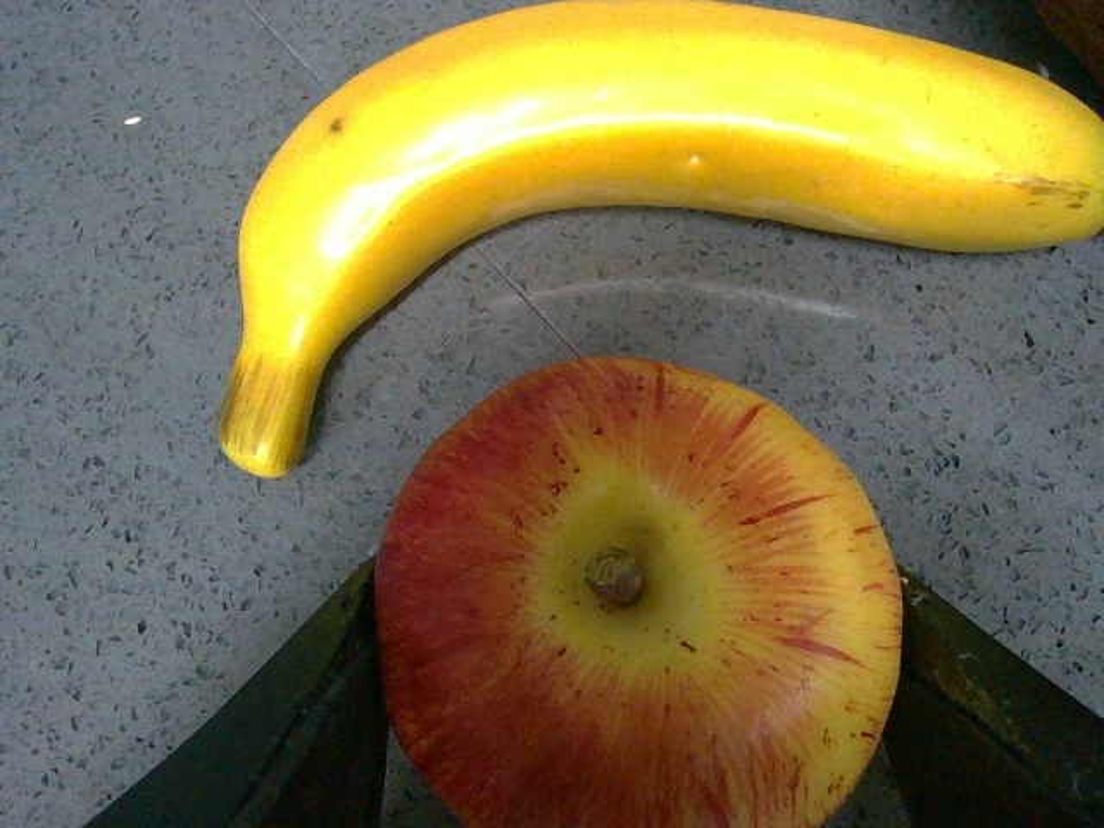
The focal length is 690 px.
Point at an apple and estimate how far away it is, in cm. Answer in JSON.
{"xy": [639, 585], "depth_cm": 7.8}
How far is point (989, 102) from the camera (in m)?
0.128
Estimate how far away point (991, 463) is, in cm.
14.0
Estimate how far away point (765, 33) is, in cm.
13.1
